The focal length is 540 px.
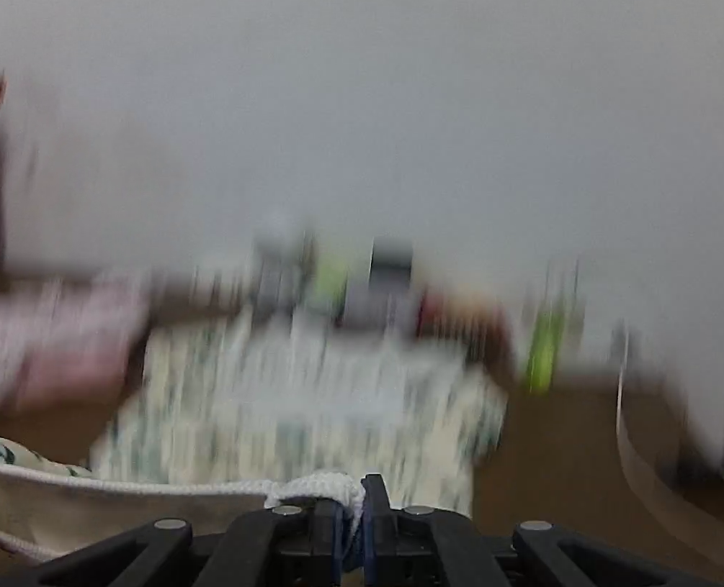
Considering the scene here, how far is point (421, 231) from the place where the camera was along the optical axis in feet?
2.380

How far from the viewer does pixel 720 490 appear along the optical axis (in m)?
0.362

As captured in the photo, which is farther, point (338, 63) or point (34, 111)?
point (34, 111)

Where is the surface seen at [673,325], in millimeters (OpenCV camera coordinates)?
(433, 34, 665)

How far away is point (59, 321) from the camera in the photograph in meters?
0.490

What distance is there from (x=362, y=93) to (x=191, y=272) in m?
0.354

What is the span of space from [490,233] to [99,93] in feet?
2.156

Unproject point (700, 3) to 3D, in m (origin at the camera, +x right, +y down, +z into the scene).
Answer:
(0.449, -0.407, 0.547)

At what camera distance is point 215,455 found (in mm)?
369

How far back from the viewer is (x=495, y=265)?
71.1cm

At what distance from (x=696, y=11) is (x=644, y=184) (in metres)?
0.268

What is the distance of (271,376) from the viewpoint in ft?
1.612

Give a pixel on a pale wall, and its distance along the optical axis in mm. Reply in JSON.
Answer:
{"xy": [427, 49], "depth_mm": 660}

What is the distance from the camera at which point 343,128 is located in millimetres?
714

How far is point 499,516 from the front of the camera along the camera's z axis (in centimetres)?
33.3

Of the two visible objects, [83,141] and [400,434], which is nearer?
[400,434]

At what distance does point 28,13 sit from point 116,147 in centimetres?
37.2

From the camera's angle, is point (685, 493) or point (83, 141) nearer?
point (685, 493)
